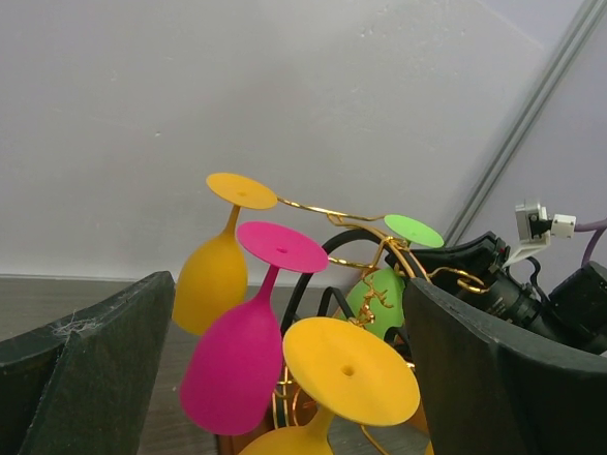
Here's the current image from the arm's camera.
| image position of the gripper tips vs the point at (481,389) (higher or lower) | higher |
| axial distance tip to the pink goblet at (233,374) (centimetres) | 3.9 |
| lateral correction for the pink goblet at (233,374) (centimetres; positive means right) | -4.6 |
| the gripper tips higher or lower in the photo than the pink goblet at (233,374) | higher |
